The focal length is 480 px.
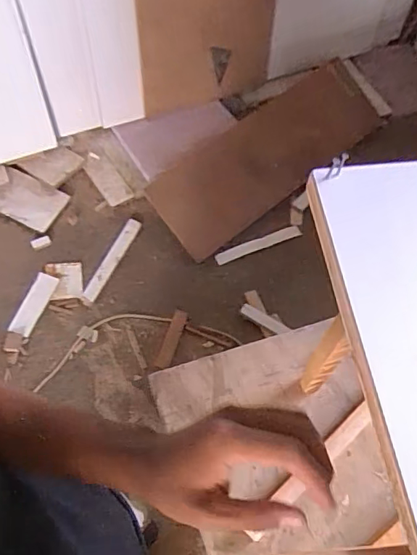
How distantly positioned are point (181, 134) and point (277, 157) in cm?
38.8

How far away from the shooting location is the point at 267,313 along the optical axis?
1.674 metres

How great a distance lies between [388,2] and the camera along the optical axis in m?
2.411

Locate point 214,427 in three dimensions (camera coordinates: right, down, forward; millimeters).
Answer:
(4, 103, 314)

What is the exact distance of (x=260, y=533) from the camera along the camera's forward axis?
0.645m

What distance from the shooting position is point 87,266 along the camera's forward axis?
1704 mm

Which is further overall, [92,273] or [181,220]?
[181,220]

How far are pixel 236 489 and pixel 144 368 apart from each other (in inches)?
35.96

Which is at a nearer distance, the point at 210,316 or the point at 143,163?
the point at 210,316

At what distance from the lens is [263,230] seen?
6.168ft

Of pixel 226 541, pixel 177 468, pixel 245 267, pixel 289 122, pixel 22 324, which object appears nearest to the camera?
pixel 177 468

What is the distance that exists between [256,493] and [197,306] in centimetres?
104.7

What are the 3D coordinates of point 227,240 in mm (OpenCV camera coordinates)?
(67, -120, 1845)

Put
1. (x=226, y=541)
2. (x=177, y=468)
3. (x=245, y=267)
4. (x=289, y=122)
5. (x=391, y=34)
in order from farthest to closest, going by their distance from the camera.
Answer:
(x=391, y=34) > (x=289, y=122) > (x=245, y=267) > (x=226, y=541) > (x=177, y=468)

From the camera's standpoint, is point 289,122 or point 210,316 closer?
point 210,316

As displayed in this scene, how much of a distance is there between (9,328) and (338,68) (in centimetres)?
159.5

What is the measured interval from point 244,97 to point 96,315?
1.082m

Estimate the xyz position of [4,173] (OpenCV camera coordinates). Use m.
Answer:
(-0.742, -0.359, 1.843)

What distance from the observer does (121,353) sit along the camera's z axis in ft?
5.196

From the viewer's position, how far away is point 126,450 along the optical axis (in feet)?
1.146

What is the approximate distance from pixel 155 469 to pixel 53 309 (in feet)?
4.583

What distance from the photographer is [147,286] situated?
1.709m

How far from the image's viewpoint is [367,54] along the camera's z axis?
242.5cm
